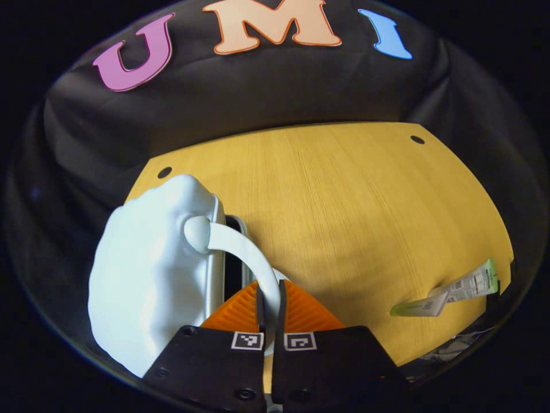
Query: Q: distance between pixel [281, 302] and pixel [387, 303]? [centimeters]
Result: about 16 centimeters
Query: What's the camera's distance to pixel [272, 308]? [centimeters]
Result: about 11 centimeters
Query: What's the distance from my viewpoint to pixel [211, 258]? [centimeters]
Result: about 14 centimeters
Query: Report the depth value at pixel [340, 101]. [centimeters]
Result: about 40 centimeters
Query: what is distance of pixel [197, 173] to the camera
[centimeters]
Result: about 39 centimeters
